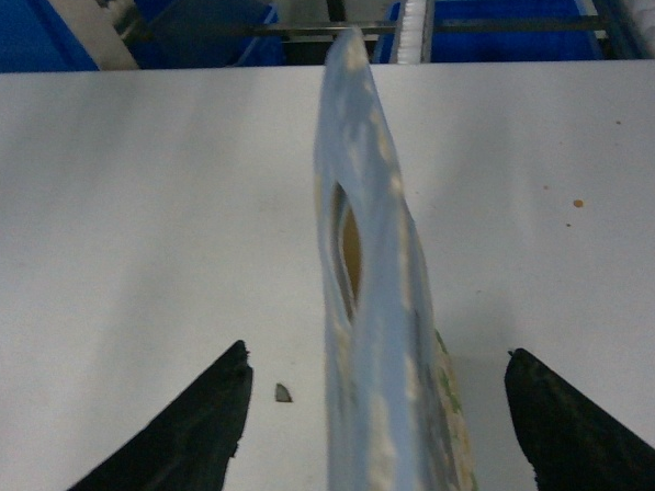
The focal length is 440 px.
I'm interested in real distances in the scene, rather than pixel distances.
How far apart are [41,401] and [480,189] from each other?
0.256 metres

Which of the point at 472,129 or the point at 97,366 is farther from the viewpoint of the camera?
the point at 472,129

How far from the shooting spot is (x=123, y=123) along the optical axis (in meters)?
0.321

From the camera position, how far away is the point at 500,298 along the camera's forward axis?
210mm

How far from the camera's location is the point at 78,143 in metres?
0.318

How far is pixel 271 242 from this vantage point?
0.248 m

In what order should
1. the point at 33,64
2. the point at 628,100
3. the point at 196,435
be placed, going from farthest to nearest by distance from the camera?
1. the point at 33,64
2. the point at 628,100
3. the point at 196,435

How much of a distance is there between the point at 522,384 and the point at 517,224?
6.16 inches

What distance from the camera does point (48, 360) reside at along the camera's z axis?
0.765 feet

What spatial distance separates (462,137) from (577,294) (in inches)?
4.46

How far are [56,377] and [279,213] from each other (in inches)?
5.72

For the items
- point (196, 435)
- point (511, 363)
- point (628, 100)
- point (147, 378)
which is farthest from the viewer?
point (628, 100)

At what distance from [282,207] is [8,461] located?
185mm

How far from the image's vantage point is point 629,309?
0.649 ft

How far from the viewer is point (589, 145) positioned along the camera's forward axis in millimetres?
247

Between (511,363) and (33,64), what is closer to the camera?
(511,363)

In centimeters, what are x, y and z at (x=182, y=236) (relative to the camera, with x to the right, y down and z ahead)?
(-8.5, -0.5, 26.1)

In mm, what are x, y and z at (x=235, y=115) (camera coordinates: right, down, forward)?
(-64, -90, 306)

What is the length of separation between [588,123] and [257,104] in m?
0.211

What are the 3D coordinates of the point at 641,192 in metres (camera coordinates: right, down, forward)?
(0.165, -0.028, 0.227)

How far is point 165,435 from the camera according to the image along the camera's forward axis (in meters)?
0.070

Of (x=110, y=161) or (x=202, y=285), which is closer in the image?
(x=202, y=285)

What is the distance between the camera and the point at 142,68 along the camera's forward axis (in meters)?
0.353
